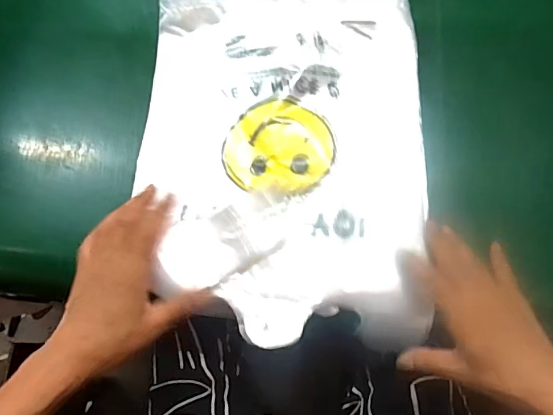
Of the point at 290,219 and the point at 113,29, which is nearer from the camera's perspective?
the point at 290,219

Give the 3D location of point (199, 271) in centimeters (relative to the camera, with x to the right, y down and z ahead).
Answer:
(-7.4, 6.3, 41.9)

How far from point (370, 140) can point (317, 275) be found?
0.15 metres

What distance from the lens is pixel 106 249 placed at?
0.38 m

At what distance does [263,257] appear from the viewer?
0.41m

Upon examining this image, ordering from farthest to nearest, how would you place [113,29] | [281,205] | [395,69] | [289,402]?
1. [289,402]
2. [113,29]
3. [395,69]
4. [281,205]

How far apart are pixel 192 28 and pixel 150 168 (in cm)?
17.5

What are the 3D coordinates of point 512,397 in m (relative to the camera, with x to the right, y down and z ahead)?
(0.182, 0.146, 0.323)

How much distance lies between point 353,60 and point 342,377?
0.43 m

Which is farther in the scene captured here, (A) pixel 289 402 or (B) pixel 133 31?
(A) pixel 289 402

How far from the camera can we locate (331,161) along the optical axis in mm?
439

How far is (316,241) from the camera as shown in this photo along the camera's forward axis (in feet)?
1.39

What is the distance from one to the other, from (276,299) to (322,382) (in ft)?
0.89

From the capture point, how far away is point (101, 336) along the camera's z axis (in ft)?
1.13

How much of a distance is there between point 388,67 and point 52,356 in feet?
1.39

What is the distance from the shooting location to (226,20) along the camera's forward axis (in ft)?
1.62

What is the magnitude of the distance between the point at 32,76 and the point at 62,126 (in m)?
0.08

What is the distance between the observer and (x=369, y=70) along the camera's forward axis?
46.7cm

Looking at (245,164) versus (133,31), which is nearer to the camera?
(245,164)

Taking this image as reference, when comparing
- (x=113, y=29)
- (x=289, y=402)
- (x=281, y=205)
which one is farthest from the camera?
(x=289, y=402)

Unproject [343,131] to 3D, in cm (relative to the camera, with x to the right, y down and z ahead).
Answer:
(7.3, -8.1, 45.1)

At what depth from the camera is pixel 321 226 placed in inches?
16.74

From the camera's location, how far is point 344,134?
1.479 ft
